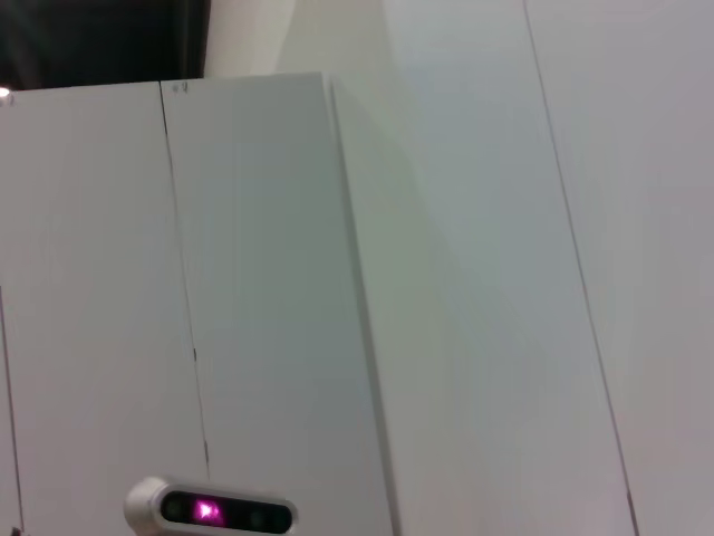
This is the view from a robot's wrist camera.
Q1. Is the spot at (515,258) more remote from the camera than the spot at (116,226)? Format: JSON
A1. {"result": false}

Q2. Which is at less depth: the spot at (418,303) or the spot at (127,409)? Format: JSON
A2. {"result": "spot at (418,303)"}

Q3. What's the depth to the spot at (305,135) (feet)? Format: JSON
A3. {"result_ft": 5.1}

